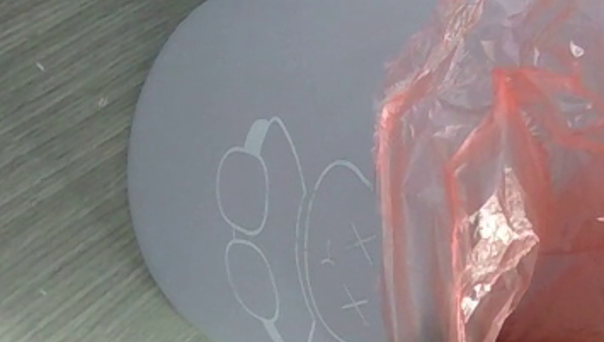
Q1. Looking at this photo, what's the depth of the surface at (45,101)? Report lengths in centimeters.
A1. 30.4

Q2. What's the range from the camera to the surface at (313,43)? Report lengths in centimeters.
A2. 23.2

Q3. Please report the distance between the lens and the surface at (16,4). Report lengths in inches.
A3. 11.7

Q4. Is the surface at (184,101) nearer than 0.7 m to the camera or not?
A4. yes

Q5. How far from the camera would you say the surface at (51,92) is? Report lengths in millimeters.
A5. 306

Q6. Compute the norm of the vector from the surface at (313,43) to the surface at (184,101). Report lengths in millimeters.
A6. 72

